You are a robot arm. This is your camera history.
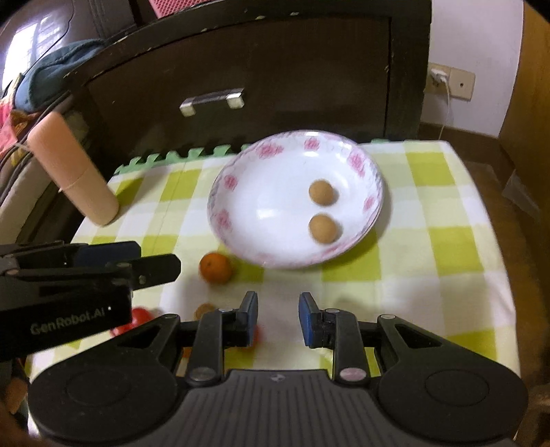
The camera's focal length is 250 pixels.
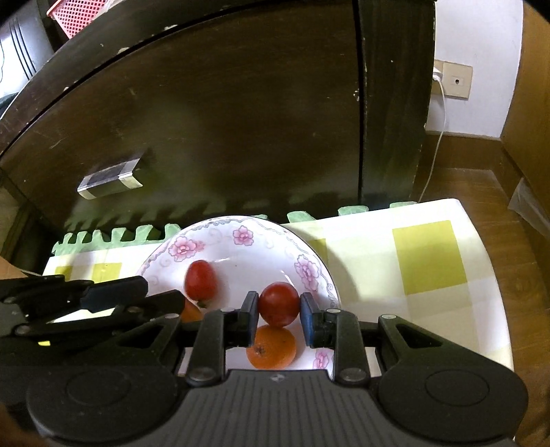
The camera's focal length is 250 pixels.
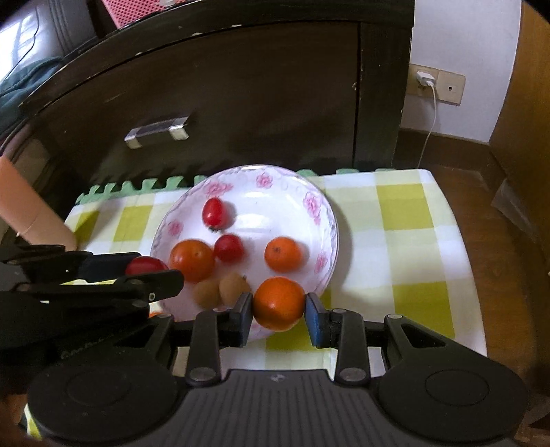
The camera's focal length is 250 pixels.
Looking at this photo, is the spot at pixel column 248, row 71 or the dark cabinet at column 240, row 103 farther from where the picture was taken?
dark cabinet at column 240, row 103
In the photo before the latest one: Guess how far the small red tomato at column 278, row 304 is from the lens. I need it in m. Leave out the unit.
0.137
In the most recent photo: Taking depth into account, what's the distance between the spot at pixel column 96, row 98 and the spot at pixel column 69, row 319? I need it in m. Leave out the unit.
0.305
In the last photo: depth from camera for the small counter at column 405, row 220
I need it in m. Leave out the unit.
0.243
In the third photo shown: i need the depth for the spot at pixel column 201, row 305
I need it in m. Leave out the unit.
0.219
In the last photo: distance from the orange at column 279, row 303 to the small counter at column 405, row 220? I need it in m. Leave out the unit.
0.181
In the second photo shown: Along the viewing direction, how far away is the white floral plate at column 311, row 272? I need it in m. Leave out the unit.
0.174
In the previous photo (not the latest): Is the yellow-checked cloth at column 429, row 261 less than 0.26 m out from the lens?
yes
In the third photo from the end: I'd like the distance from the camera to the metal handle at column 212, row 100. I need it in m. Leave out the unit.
0.295
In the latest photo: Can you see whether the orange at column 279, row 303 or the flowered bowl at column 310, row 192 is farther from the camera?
flowered bowl
